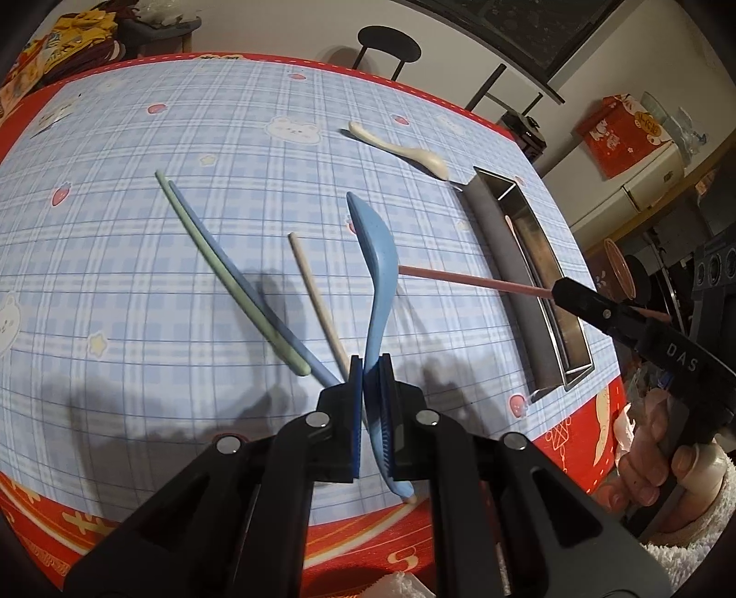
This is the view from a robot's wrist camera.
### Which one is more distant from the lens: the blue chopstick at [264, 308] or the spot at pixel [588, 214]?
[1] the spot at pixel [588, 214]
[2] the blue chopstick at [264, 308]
1

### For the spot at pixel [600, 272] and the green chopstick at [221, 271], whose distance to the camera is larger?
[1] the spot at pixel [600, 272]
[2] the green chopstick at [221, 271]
1

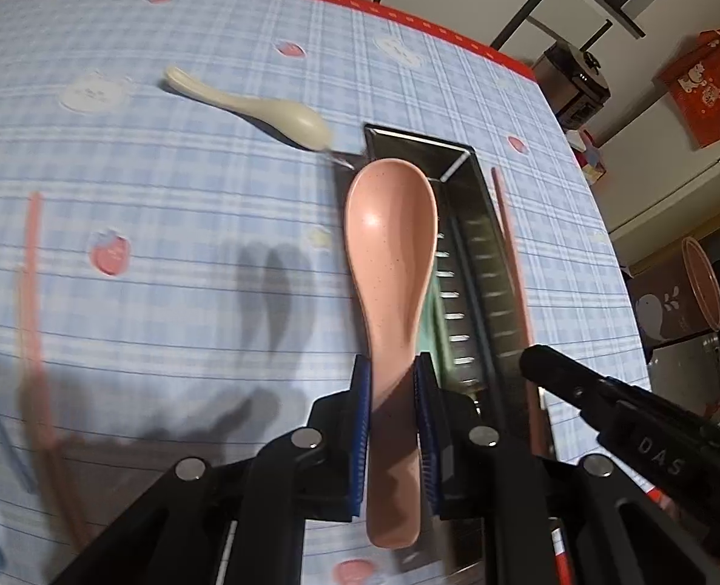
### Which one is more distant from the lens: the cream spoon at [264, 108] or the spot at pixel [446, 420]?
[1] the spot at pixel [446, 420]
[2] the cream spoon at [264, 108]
2

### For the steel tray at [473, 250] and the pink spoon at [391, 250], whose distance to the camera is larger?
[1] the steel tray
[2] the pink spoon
1

